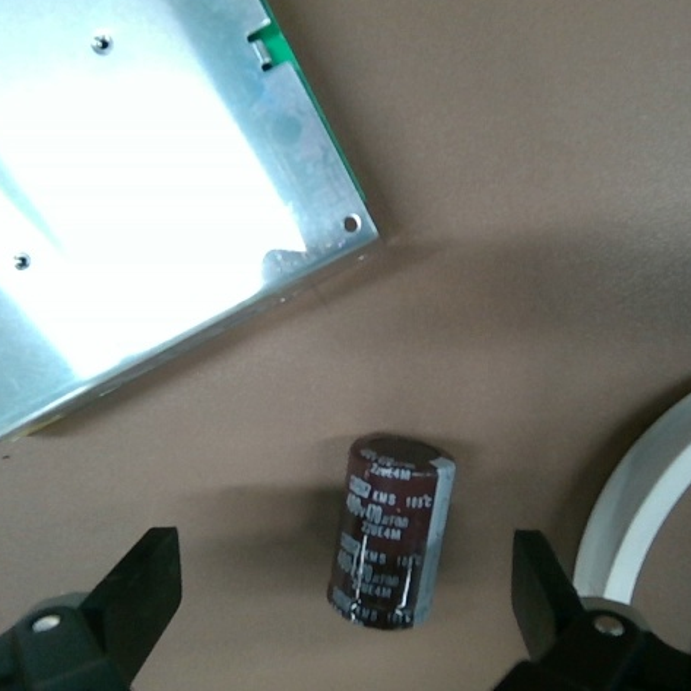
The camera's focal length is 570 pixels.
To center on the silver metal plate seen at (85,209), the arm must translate left.
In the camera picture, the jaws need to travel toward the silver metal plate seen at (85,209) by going up.
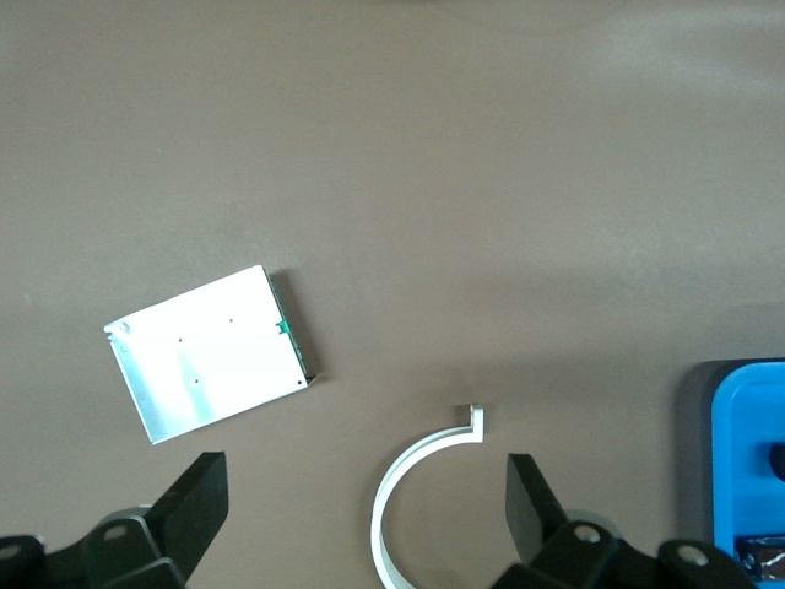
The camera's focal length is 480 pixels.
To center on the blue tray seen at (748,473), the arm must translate right.
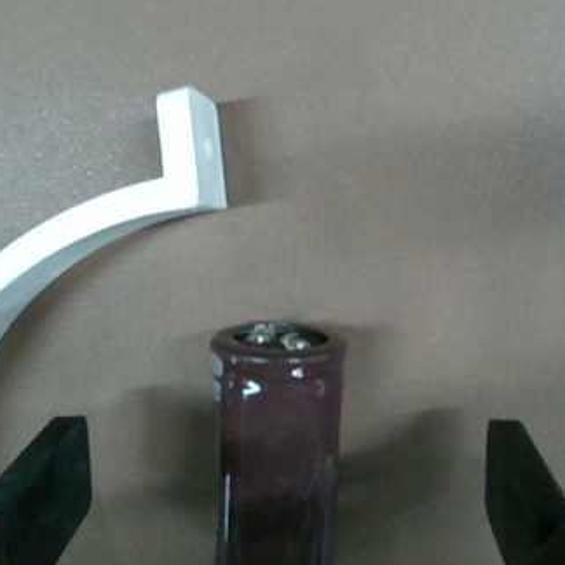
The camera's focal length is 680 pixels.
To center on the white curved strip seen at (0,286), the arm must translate left.
